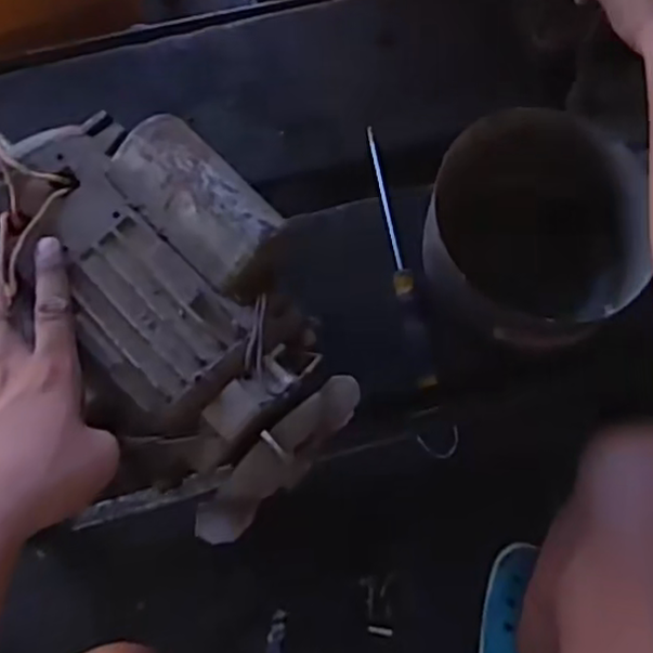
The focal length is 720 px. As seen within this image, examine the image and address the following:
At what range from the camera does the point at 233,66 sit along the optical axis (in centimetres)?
70.5

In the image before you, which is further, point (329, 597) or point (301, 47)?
point (329, 597)

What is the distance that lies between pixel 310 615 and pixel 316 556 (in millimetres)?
64

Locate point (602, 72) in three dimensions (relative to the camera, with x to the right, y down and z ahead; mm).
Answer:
(263, -241, 642)

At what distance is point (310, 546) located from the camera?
958 millimetres

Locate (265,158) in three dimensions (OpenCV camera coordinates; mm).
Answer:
(-59, -165, 696)

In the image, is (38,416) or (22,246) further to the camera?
(22,246)

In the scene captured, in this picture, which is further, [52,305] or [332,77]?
[332,77]

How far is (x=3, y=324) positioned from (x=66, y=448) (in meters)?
0.10

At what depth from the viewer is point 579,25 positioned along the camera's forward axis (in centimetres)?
62.6

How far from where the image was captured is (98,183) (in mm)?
504

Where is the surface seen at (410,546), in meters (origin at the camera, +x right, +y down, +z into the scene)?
(0.109, 0.268, 0.969)

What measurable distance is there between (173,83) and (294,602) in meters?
0.62

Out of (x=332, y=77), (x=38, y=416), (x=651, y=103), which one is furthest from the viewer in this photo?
(x=332, y=77)

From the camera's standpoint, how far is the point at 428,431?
3.233 feet

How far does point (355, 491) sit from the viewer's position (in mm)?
975

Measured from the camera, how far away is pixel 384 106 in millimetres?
716

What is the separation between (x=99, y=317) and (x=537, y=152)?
34.8cm

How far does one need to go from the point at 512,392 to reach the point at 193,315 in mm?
591

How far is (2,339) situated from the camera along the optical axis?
1.508 feet

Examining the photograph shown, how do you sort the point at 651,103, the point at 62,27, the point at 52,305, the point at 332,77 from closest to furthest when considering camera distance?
the point at 52,305 → the point at 651,103 → the point at 332,77 → the point at 62,27

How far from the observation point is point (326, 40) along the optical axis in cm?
69.2

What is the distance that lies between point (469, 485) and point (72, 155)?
671 mm
